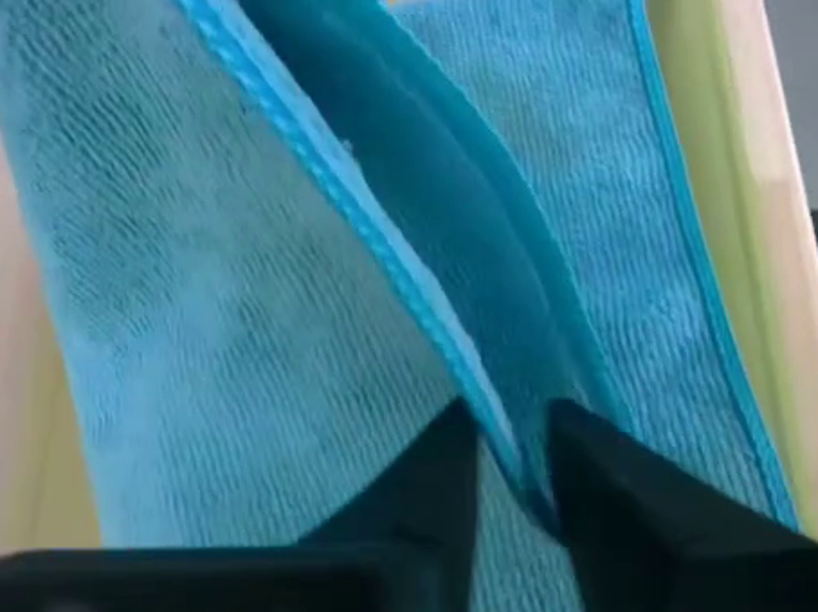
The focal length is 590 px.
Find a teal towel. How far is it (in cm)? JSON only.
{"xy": [447, 141], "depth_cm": 12.5}
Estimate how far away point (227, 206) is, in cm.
13.8
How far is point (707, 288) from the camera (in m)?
0.139
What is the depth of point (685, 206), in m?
0.146
